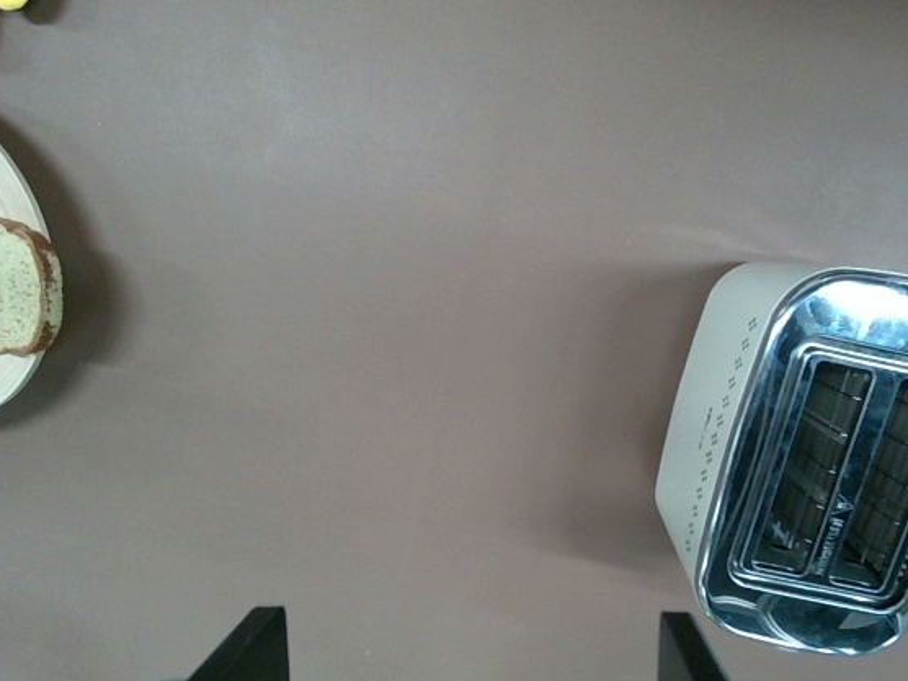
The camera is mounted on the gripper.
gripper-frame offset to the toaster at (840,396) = 8.4 inches to the right; 1.3 inches up; 9.3 inches forward
